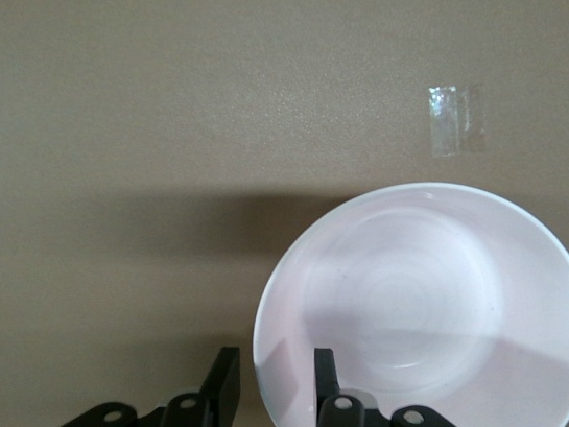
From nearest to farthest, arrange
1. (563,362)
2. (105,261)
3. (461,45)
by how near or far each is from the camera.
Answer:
1. (563,362)
2. (461,45)
3. (105,261)

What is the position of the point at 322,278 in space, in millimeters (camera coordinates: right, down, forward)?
(17, 30, 184)

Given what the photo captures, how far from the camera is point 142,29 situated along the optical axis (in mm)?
176

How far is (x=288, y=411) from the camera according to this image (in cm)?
15.4

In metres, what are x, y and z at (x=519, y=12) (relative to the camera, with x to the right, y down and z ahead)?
(0.099, -0.085, 0.166)

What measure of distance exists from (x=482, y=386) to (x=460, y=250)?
2.36 inches

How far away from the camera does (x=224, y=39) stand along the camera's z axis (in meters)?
0.17

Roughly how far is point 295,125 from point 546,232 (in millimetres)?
105

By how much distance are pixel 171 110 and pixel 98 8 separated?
52 millimetres

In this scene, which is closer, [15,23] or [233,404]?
[233,404]

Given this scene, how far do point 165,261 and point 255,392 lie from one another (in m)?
0.08

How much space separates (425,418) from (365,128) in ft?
0.38

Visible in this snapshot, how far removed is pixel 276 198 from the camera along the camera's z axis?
18.3 cm

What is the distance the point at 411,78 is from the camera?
0.17 meters

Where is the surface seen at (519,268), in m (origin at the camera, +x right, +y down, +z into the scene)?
(0.095, 0.022, 0.159)

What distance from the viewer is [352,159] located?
0.584 feet

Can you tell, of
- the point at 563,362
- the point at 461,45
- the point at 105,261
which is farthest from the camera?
the point at 105,261

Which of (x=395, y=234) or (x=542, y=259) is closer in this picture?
(x=542, y=259)

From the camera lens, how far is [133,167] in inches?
7.26

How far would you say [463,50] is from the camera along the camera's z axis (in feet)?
0.56

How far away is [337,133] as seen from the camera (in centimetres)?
17.7

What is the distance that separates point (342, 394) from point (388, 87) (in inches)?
4.89

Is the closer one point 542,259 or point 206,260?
point 542,259
